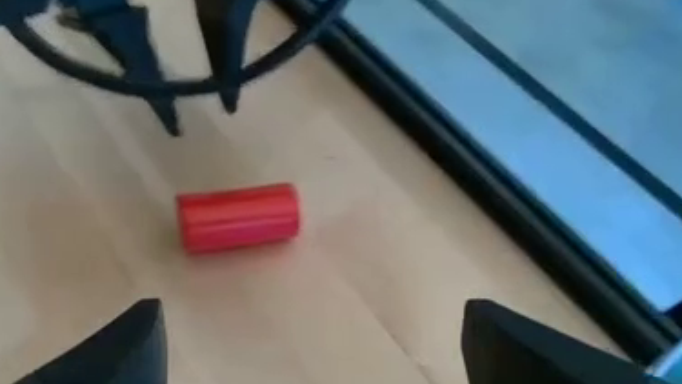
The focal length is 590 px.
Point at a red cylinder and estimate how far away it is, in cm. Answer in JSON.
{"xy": [250, 217], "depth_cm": 29.8}
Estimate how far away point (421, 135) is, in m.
0.36
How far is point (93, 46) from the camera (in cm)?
38.5
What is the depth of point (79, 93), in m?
0.36
